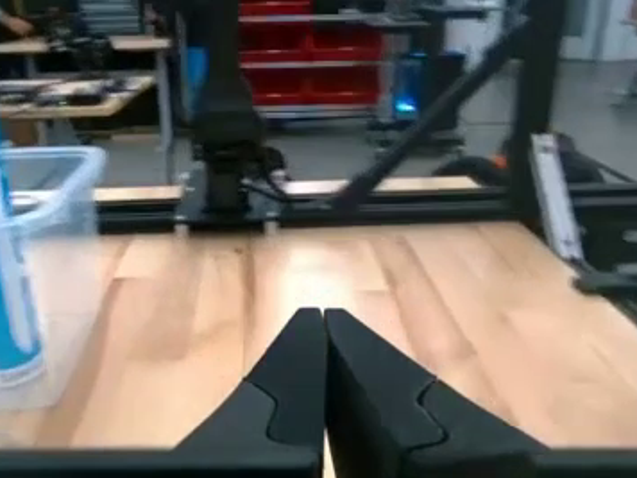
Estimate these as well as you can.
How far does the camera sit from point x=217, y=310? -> 53 cm
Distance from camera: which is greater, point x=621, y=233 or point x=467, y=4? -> point x=467, y=4
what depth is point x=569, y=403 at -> 42 cm
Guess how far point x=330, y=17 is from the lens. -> 422 cm
